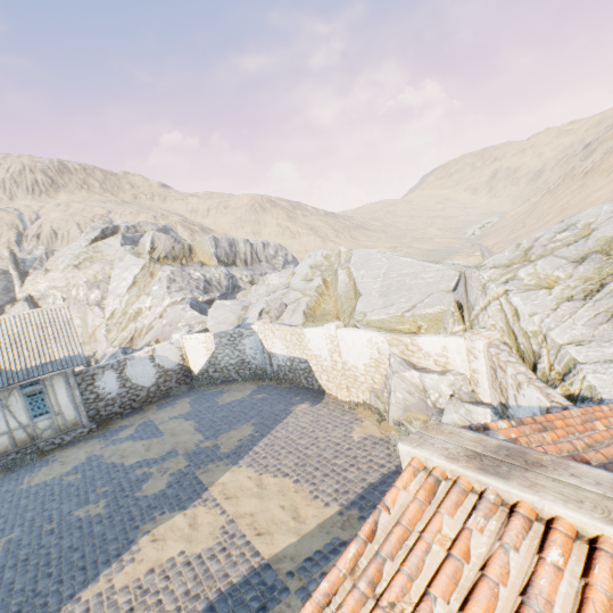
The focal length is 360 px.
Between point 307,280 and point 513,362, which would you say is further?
point 307,280

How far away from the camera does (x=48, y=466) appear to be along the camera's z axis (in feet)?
49.3

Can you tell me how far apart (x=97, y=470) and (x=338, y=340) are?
10.4 meters

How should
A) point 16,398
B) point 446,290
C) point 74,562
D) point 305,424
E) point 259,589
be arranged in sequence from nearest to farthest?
point 259,589 < point 74,562 < point 305,424 < point 446,290 < point 16,398

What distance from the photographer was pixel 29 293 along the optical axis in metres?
44.6

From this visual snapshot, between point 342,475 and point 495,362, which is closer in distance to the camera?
point 495,362

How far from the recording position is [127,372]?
1983 centimetres

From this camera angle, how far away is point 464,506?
2.22 metres

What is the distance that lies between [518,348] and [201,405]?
14.6 metres

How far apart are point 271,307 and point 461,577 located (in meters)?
21.2

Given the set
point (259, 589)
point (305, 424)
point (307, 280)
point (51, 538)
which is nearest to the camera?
point (259, 589)

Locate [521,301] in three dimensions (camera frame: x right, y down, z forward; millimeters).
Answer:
(5689, -108, 9591)

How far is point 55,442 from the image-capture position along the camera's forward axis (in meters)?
17.1

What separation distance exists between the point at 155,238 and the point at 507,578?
4385cm

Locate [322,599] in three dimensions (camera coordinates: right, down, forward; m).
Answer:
(0.09, 1.73, 2.12)

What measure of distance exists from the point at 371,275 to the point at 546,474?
1882cm

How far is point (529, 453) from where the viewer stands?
234 centimetres

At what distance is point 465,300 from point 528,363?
3.80 meters

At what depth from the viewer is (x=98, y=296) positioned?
133ft

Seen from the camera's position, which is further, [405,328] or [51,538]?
[405,328]

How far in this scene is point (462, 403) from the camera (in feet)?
30.3

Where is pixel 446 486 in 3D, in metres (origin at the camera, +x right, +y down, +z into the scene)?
(0.93, 1.20, 2.40)

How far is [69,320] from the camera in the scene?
18775 mm
